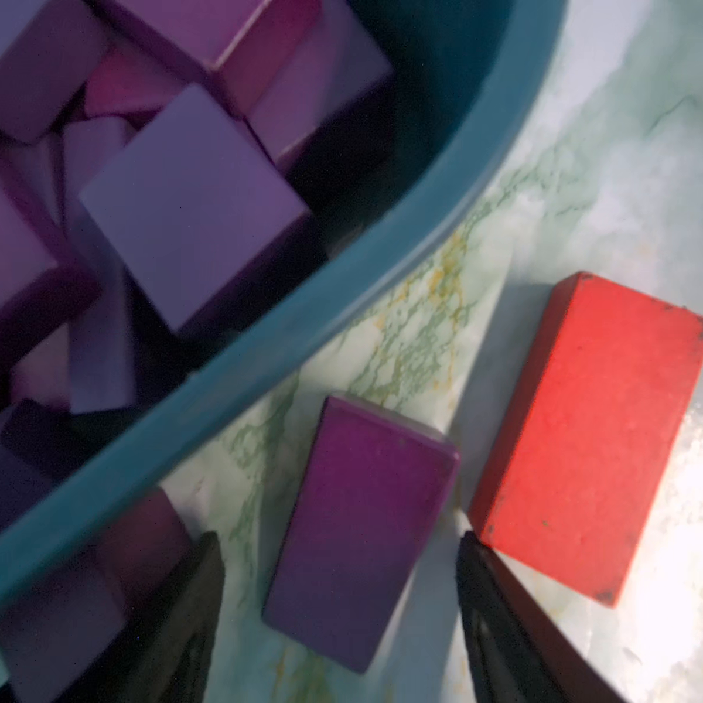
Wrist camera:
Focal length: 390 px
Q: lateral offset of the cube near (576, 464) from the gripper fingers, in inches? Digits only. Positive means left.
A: -2.0
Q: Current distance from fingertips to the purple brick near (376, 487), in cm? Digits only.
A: 2.4
